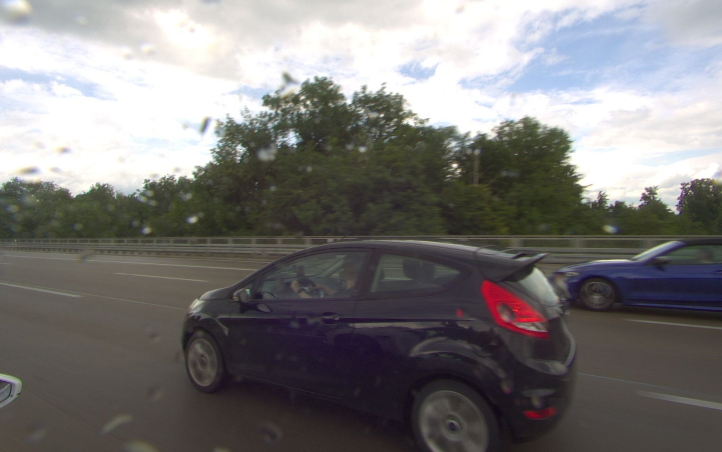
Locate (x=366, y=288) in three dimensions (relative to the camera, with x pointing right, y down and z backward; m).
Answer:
(0.04, 0.45, -2.82)

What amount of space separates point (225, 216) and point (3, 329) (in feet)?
84.8

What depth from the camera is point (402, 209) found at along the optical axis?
2747cm

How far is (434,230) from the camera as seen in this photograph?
2348 cm

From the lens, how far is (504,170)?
34442mm

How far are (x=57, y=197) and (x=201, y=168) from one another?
5119cm

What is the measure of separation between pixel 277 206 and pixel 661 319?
25383 mm

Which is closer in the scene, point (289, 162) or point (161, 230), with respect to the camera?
point (289, 162)

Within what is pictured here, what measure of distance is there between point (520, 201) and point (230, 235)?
84.4ft

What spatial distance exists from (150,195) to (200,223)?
4949cm

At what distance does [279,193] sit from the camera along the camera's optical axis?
3016cm

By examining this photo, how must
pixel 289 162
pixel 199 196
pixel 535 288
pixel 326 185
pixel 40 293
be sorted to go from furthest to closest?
1. pixel 199 196
2. pixel 289 162
3. pixel 326 185
4. pixel 40 293
5. pixel 535 288

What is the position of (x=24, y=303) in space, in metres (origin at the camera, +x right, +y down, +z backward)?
(-7.75, 1.72, -8.76)

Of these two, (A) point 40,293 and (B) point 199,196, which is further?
(B) point 199,196

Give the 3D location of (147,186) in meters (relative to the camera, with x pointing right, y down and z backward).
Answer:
(-40.05, -7.05, -71.67)

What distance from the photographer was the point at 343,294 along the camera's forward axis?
2901 millimetres

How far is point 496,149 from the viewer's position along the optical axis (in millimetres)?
34262

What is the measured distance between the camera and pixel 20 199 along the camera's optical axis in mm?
70510

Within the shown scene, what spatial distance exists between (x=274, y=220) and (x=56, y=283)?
55.2ft

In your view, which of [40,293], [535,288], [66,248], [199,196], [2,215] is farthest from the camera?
[2,215]

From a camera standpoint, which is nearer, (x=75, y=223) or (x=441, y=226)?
(x=441, y=226)

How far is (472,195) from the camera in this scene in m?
28.5

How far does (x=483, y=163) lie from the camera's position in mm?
35852
